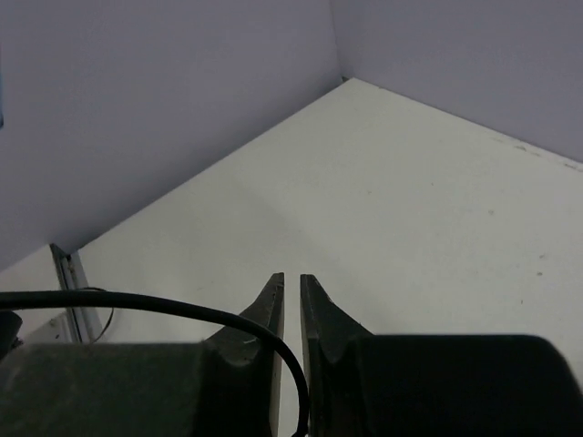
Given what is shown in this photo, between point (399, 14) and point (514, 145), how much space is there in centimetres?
30.4

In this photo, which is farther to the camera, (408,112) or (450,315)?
(408,112)

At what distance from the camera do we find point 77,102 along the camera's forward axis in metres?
0.587

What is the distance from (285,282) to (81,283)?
1.189 ft

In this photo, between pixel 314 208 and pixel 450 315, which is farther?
pixel 314 208

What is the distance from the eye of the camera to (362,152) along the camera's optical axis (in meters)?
0.655

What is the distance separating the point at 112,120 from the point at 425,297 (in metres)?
0.589

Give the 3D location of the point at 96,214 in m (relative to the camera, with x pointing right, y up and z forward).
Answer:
(-0.394, 0.013, 0.701)

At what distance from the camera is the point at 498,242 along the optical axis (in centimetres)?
46.9

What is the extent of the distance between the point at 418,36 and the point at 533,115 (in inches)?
9.27

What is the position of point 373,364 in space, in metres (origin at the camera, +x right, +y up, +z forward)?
(0.009, -0.017, 0.041)

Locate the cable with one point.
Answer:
(137,299)

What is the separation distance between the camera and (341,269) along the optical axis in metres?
0.501

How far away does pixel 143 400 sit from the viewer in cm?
3.1

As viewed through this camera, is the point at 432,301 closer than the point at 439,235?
Yes

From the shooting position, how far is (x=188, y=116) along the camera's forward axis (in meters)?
0.707

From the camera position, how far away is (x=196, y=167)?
77.4 centimetres

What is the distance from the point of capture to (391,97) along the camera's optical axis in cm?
74.5
